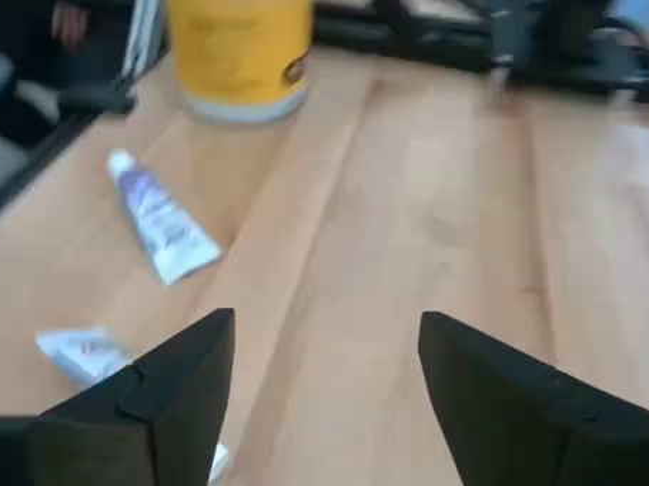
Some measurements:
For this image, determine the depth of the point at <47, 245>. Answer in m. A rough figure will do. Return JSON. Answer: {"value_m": 0.26}
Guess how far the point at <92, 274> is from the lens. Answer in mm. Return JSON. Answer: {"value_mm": 253}
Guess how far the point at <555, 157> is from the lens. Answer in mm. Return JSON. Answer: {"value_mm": 367}
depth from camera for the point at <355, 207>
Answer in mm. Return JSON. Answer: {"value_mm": 310}
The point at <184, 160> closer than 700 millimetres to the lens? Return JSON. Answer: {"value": true}
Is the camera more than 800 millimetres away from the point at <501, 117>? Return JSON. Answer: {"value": false}
